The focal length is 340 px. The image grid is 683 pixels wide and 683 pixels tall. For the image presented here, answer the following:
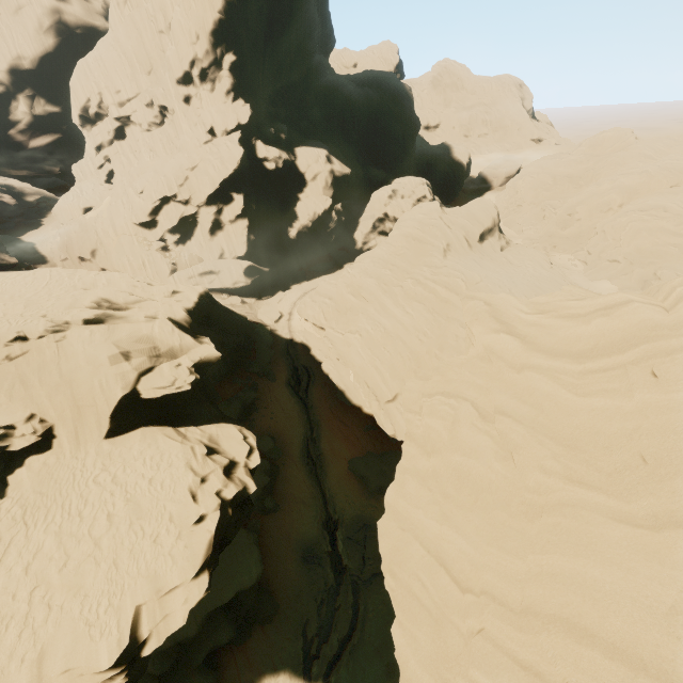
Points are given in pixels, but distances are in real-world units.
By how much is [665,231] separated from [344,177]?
44.3 m

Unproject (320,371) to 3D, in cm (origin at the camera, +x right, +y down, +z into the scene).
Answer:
(-251, 367, 4116)

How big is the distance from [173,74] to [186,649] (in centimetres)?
6562

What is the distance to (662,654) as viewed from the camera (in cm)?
474

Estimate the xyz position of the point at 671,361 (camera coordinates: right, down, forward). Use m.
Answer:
(7.36, 0.44, 7.61)

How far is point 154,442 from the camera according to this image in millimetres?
15992

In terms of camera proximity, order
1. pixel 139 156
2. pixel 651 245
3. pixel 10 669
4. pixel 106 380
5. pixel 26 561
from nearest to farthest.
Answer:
pixel 10 669 → pixel 26 561 → pixel 106 380 → pixel 651 245 → pixel 139 156

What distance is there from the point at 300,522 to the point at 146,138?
63.1 metres

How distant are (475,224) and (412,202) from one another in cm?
1906

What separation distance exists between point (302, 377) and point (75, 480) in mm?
27466

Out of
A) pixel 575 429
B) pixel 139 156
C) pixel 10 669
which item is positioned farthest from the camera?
pixel 139 156

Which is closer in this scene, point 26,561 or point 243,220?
point 26,561

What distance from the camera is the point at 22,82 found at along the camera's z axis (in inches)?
3145

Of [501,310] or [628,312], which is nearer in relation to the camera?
[628,312]

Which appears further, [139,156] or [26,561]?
[139,156]

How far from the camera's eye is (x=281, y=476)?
32.2 meters

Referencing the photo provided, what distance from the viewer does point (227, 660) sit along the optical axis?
2206cm

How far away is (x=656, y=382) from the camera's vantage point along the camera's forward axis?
7633 millimetres

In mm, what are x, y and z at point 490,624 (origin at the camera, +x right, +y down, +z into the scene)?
(3169, 6031, 7270)

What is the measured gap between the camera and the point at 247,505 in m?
14.8

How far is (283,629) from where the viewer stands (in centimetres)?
2417

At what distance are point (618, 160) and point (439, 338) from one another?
157 ft

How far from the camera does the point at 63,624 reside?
1064 centimetres
